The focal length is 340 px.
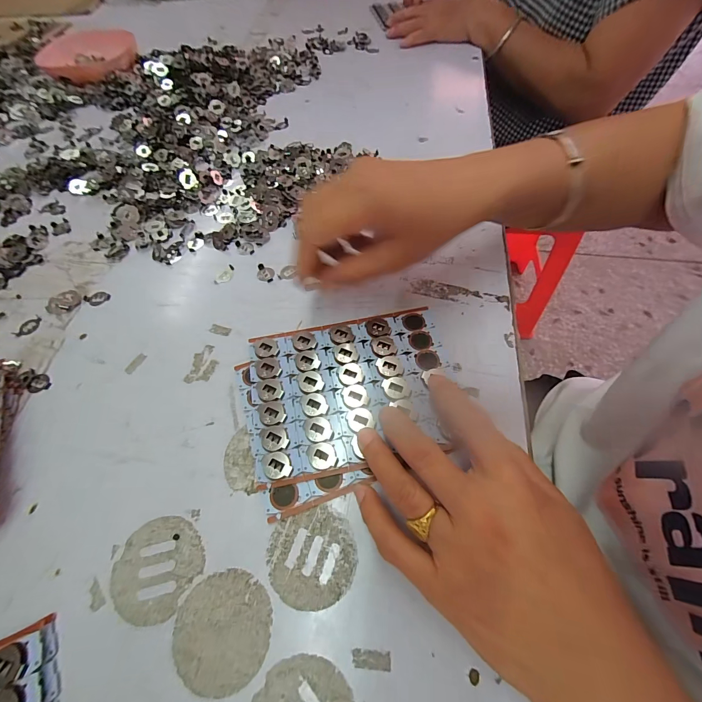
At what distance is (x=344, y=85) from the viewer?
498 mm

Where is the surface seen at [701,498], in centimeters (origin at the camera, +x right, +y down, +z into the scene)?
(16.7, 7.0, 16.2)

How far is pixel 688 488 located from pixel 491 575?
10.9 centimetres

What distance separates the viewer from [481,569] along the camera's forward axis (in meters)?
0.162

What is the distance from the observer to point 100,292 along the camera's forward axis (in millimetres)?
316

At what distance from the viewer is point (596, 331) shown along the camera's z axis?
118.0cm

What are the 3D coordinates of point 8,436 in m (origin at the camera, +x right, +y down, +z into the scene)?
(-0.253, 0.063, 0.250)

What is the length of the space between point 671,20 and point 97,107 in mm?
770

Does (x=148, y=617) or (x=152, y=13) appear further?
(x=152, y=13)

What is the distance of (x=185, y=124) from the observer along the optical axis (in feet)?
1.387

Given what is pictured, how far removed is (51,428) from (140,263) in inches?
6.50

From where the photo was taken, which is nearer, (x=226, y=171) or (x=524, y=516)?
(x=524, y=516)

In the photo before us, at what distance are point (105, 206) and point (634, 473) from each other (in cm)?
52.7

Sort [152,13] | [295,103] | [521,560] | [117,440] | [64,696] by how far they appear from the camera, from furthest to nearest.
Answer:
[152,13] → [295,103] → [117,440] → [64,696] → [521,560]

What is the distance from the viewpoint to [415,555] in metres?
0.176

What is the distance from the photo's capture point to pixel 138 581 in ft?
0.661

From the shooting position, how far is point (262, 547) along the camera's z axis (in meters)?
0.207

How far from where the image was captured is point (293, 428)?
0.784ft

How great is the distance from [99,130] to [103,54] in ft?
0.808

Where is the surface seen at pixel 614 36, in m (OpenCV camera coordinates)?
(0.347, -0.414, 0.447)

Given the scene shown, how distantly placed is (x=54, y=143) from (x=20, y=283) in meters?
0.250

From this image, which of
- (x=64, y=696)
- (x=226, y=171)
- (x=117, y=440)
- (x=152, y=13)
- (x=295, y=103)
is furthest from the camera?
(x=152, y=13)
